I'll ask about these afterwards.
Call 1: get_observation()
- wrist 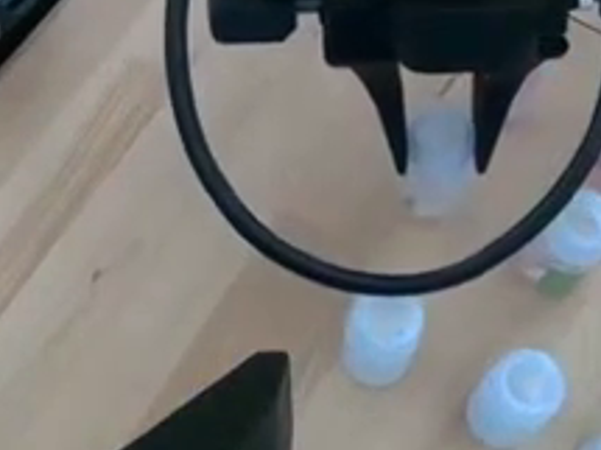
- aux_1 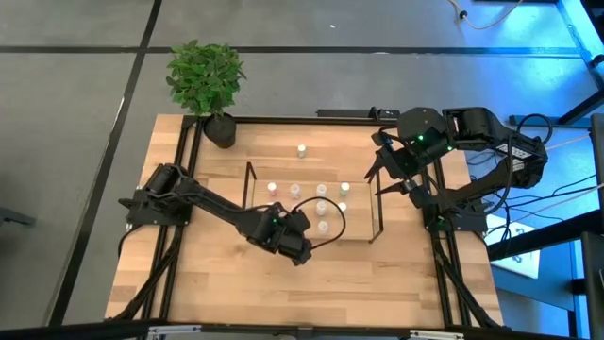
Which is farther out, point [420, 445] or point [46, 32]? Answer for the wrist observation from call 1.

point [46, 32]

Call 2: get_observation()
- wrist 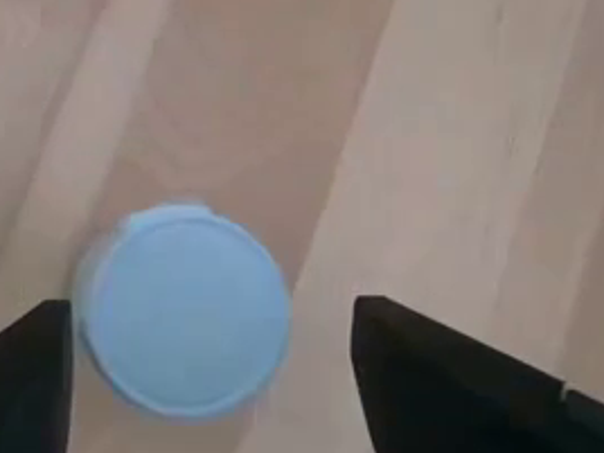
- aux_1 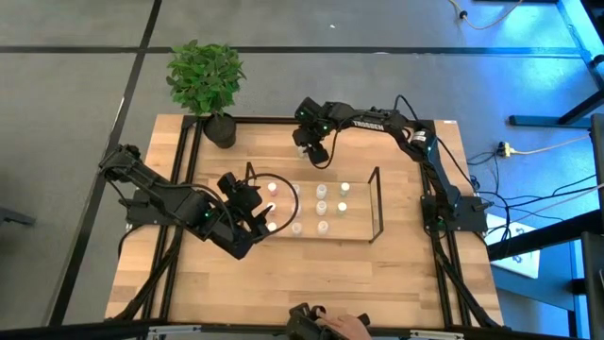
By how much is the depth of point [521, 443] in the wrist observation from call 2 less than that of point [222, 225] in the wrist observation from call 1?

439 mm

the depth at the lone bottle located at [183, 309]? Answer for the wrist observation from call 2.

approx. 93 mm

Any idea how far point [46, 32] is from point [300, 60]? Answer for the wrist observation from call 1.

approx. 153 mm

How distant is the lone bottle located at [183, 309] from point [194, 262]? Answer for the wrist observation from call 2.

approx. 6 mm

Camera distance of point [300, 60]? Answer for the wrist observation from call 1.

approx. 560 mm

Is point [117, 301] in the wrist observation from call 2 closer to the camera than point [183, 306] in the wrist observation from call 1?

yes

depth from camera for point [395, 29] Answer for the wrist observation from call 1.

approx. 317 mm

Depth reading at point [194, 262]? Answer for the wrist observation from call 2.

approx. 94 mm

